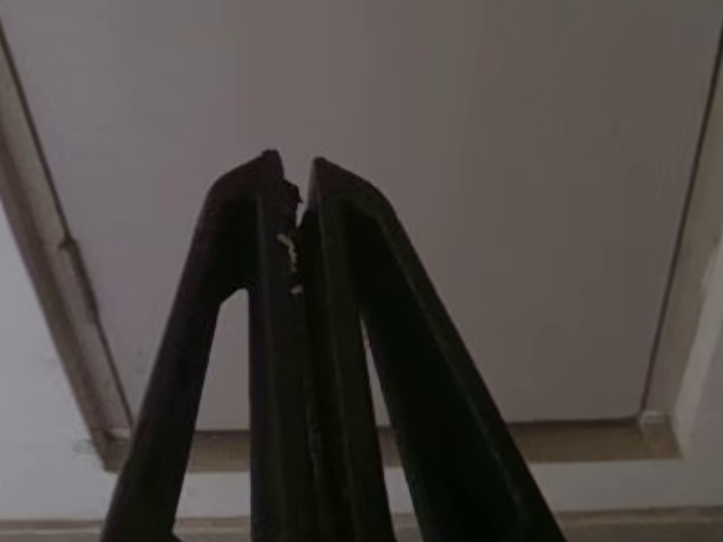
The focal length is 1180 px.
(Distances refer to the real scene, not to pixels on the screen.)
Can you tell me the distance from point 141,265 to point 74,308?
88mm

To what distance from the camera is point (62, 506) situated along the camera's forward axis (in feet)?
4.12

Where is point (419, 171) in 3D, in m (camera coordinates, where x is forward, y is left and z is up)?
(0.944, -0.043, 0.079)

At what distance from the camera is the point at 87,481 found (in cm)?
121.0

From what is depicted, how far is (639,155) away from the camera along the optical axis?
3.089 feet

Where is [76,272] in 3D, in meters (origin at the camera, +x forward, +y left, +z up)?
(1.021, 0.251, -0.001)

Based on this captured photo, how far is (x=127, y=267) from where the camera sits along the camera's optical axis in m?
1.02

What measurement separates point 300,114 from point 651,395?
47.9cm

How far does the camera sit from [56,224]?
3.207 feet

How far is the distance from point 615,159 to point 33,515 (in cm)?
73.3

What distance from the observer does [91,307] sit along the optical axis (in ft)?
3.47

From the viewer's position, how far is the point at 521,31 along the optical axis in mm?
847

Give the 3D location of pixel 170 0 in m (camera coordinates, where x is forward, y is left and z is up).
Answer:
(0.816, 0.134, 0.191)

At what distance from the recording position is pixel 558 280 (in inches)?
41.21

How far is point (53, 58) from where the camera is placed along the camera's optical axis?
851 mm
